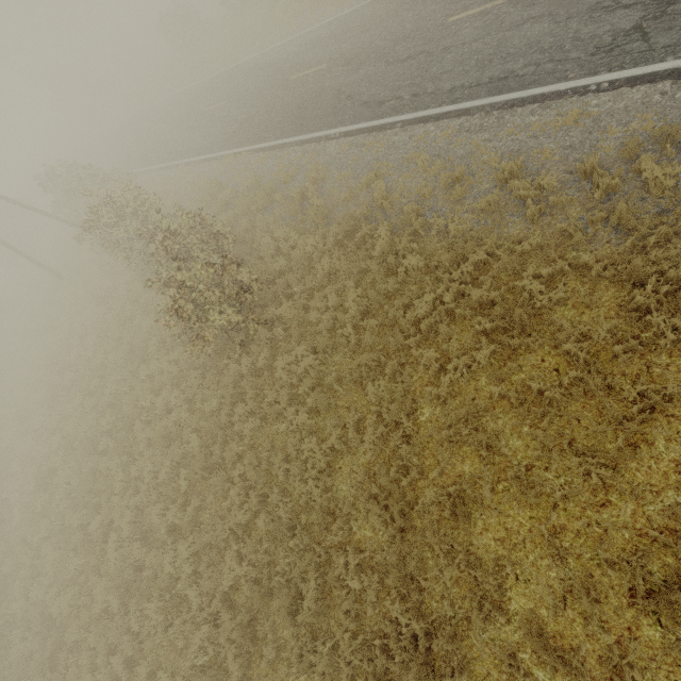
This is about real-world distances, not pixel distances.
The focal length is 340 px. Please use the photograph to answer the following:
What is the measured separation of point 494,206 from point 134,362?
13.5 m

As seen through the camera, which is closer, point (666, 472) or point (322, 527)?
point (666, 472)

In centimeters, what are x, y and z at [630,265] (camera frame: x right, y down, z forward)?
(457, -118, 537)

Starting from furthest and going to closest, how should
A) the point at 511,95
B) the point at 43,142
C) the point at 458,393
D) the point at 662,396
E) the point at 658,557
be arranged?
the point at 43,142 → the point at 511,95 → the point at 458,393 → the point at 662,396 → the point at 658,557

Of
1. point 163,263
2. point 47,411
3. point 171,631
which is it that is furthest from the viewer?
point 47,411

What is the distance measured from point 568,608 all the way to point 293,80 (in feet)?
61.6

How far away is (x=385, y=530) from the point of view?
620 centimetres

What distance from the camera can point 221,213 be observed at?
14047 mm

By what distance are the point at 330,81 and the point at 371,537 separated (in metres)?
15.1

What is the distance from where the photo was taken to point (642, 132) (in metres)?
6.37

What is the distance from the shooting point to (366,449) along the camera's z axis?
699 cm

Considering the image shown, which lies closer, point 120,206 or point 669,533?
point 669,533

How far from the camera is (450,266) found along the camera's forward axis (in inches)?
294

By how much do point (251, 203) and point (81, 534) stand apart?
12099 millimetres

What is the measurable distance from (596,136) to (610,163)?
0.80 metres

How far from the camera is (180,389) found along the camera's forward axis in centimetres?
1081

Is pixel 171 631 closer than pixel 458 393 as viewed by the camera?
No

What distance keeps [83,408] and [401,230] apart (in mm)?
14322

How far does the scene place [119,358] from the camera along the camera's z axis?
13.5m

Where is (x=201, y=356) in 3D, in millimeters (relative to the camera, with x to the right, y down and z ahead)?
(-4186, 497, 10266)

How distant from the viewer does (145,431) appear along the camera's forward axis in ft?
36.0

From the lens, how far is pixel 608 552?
436 cm
